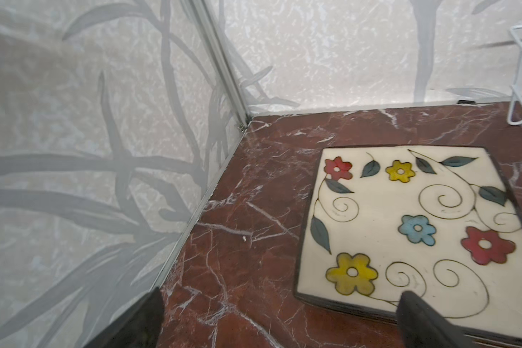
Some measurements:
**Left/right offset of the square flowered plate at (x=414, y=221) with respect to the end effector? Reply in plain English.**
Measured left/right from the fingertips, the square flowered plate sits 15.4cm to the right.

**From the tips of the fingers, how far forward along the approach axis is the square flowered plate? Reply in plain English.**
The approach depth from the fingertips to the square flowered plate is about 15.2cm.

